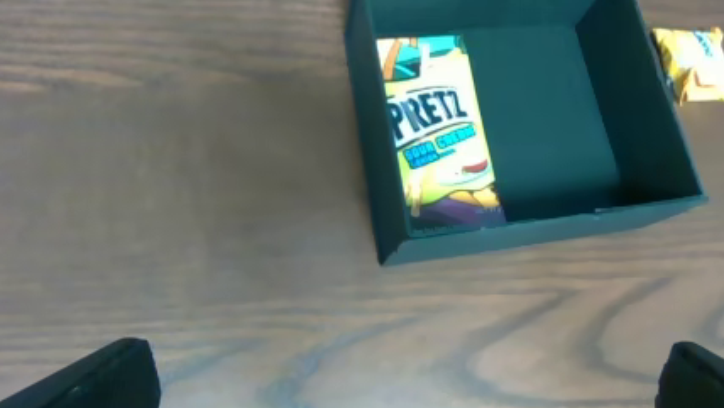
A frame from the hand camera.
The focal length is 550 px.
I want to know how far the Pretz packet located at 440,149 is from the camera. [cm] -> 36.5 centimetres
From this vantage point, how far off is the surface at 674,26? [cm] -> 46.2 centimetres
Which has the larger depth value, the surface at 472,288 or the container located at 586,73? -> the container located at 586,73
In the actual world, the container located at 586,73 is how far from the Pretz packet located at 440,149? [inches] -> 6.5 inches
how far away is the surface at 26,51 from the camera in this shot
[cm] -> 38.8 centimetres
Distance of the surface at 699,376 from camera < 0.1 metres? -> yep
